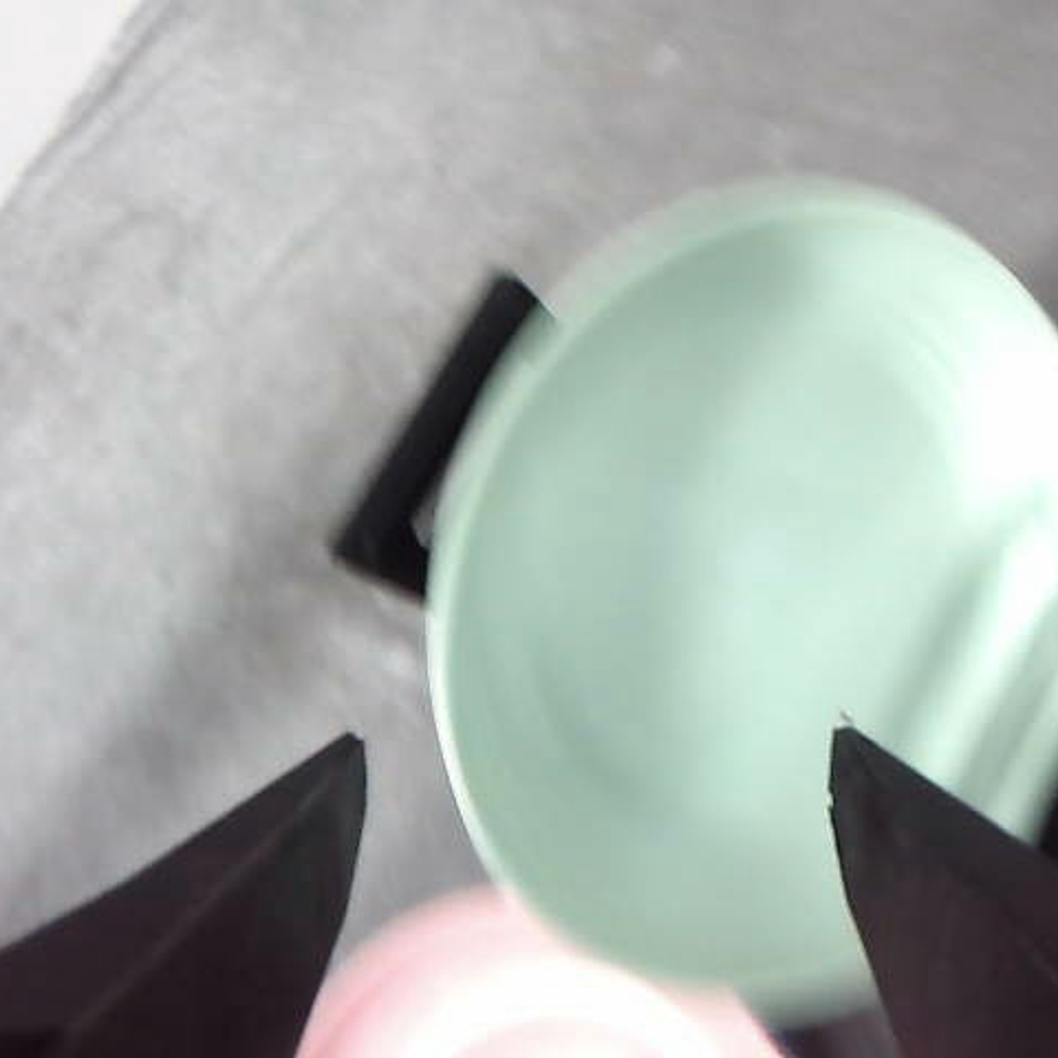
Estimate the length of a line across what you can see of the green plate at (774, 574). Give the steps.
Real span ≈ 19.2 cm
Opposite edges: (580, 939), (965, 238)
Span in pixels = sqrt((965 - 580)^2 + (939 - 238)^2) = 800 px
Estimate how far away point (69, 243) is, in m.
0.622
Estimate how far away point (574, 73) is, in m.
0.481
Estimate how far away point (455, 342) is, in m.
0.346
